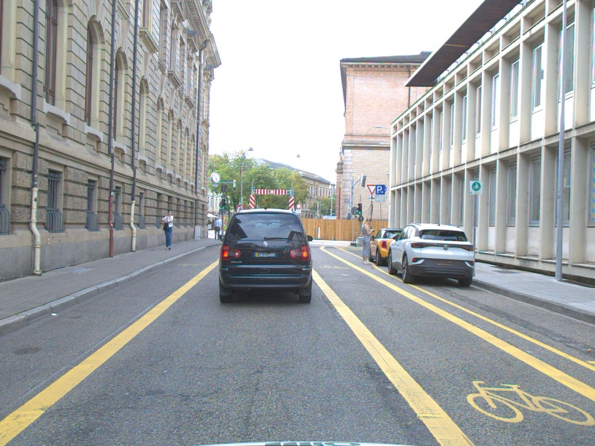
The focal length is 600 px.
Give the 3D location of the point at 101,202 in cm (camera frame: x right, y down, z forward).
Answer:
(-669, -68, 2033)

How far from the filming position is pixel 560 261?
57.3 feet

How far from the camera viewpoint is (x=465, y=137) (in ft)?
94.3

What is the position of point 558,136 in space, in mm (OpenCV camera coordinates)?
(7881, -2492, 18329)

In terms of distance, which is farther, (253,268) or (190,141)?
(190,141)

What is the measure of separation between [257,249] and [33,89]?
24.6 ft

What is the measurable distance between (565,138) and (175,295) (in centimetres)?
1219

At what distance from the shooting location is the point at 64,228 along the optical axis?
16.7 metres

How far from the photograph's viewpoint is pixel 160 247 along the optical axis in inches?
1177

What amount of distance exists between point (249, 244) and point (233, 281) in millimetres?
672

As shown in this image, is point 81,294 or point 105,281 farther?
point 105,281

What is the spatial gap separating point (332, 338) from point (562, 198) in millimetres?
13708

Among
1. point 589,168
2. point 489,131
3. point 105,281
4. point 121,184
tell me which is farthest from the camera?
point 489,131

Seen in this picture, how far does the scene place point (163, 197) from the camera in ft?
106

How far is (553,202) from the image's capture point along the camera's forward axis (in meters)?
19.2

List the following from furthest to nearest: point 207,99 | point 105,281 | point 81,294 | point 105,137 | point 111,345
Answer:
1. point 207,99
2. point 105,137
3. point 105,281
4. point 81,294
5. point 111,345

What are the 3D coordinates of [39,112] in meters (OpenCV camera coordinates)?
(-6.40, -2.62, 14.69)

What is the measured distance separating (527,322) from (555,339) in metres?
1.48

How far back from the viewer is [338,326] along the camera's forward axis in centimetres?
872

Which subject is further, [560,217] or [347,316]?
[560,217]

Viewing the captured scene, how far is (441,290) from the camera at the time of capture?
580 inches

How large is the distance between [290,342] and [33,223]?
30.0 feet

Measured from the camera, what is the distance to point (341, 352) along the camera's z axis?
23.2 feet
